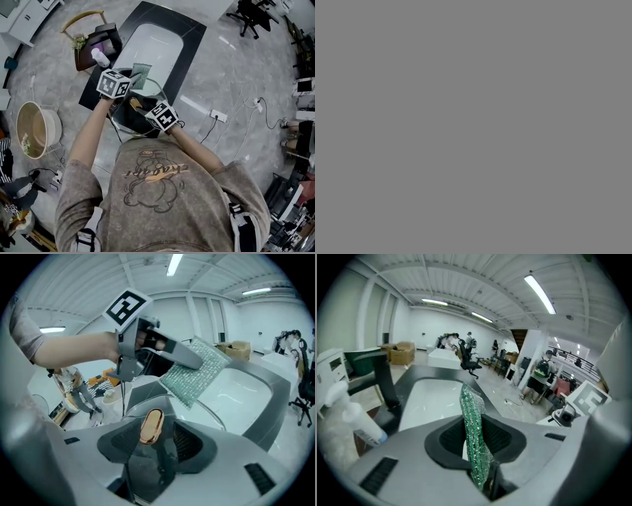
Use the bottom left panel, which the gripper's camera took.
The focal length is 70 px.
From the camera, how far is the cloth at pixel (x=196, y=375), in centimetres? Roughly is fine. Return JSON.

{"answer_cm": 13}

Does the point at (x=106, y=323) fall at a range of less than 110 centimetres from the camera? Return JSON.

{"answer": false}

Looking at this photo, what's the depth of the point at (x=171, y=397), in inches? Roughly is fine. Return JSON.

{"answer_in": 11}

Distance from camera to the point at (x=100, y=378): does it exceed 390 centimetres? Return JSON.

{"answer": false}

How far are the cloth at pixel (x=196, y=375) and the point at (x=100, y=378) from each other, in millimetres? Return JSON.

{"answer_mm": 3558}

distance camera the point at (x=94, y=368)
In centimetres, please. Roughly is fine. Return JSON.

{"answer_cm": 252}

